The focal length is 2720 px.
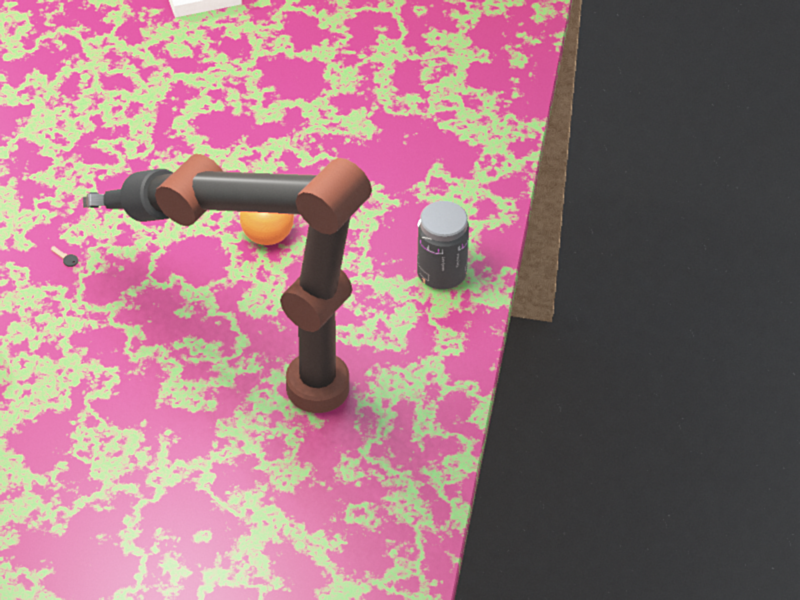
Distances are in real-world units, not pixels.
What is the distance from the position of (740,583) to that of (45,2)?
4.827 feet

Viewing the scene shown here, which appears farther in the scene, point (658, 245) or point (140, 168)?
point (658, 245)

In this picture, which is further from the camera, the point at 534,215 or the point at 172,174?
the point at 534,215

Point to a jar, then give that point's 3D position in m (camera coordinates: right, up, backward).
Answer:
(442,245), at (0.058, 0.074, -3.691)

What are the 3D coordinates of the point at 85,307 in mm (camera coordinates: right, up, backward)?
(-433, -10, -3739)

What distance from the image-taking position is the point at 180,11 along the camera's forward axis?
13.441 feet

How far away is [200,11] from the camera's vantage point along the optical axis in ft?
13.481

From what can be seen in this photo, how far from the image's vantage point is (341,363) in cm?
363.8

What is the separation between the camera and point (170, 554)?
11.414 ft

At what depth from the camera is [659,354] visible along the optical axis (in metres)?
4.771

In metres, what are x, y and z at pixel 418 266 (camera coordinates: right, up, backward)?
(0.026, 0.046, -3.760)

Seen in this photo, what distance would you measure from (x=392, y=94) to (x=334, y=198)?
74.3cm

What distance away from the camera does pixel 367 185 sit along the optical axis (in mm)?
3323

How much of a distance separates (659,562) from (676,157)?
0.915 m

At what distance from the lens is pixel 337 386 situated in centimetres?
361.3

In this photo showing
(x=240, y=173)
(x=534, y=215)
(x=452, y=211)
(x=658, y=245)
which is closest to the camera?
(x=240, y=173)

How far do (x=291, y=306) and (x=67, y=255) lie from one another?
0.454 m

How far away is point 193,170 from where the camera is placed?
346.7 centimetres
